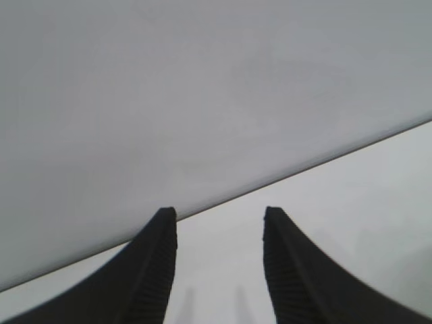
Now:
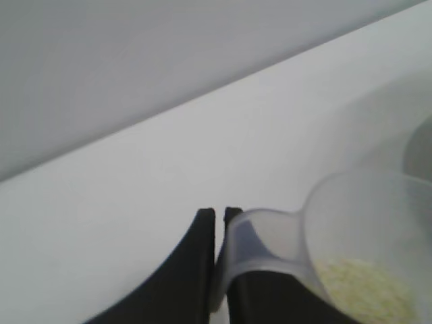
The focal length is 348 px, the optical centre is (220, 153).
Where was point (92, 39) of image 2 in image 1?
[165, 158]
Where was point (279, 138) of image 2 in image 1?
hidden
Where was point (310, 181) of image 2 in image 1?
out of view
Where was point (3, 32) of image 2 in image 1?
[77, 168]
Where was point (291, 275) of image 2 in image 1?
on the gripper
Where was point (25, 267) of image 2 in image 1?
out of view
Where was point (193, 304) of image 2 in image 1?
on the gripper
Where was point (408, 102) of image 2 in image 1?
out of view
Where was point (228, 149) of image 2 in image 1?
hidden
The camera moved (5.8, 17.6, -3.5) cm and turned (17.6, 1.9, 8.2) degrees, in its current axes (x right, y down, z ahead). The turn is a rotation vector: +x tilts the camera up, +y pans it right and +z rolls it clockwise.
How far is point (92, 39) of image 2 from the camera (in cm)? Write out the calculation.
In image 1: (165, 158)
Lens distortion: small
Without the rotation = (165, 158) rotated by (-17.6, -1.9, -8.2) degrees = (159, 278)
Disparity in y = 278 - 39 = 239 px
Pixels from centre = 278 - 153 = 125 px
Depth = (focal length × move down - pixels from centre × move ahead) / disparity = (348 × 17.6 - 125 × (-3.5)) / 239 = (6124.8 - (-437.5)) / 239 = 6562.3 / 239 = 27.5 cm
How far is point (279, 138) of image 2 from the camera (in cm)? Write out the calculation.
In image 1: hidden, so can't triangulate
Depth ≈ 28.0 cm
